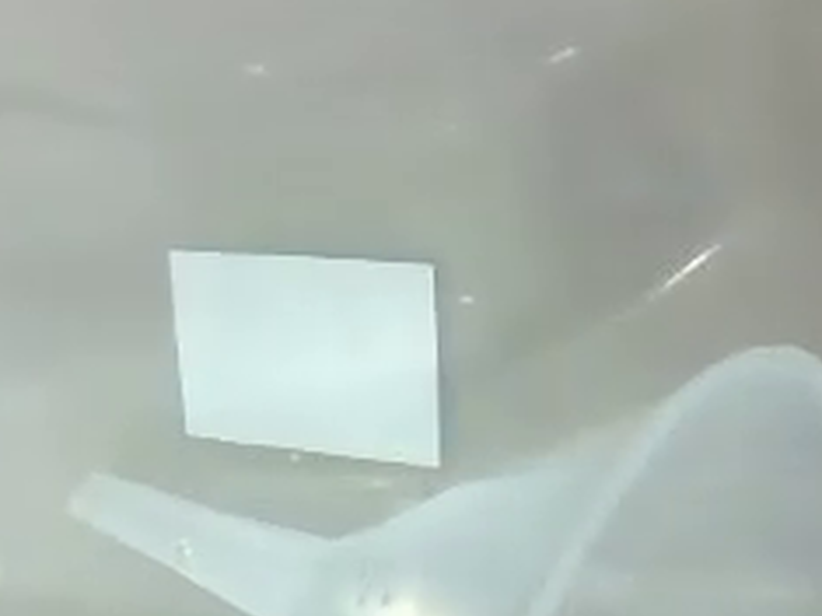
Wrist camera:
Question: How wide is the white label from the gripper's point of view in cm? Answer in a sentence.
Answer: A grasp on the white label requires a jaw opening of about 3.6 centimeters.

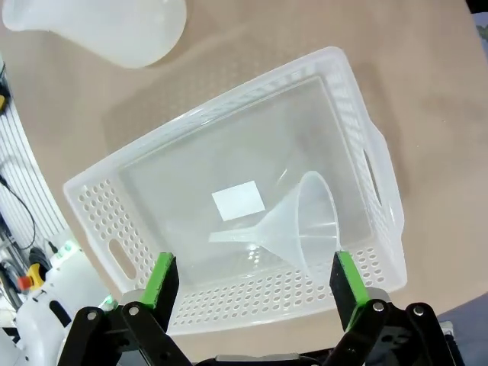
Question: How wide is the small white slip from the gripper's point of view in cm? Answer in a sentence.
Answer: A grasp on the small white slip requires a jaw opening of about 3.5 centimeters.

